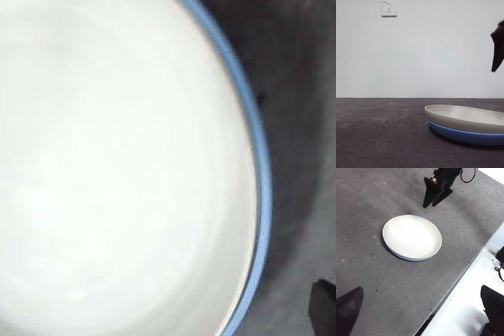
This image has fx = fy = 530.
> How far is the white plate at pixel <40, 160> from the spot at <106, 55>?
6.0 centimetres
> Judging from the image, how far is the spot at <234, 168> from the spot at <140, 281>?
7.2 centimetres
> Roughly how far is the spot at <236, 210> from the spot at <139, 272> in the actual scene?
6.1 centimetres
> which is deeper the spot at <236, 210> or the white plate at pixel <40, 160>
the white plate at pixel <40, 160>
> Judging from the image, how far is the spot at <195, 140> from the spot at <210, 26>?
5.0 centimetres
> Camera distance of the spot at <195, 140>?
21.4 centimetres
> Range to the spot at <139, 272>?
23.5 centimetres
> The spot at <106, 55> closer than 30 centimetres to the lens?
yes
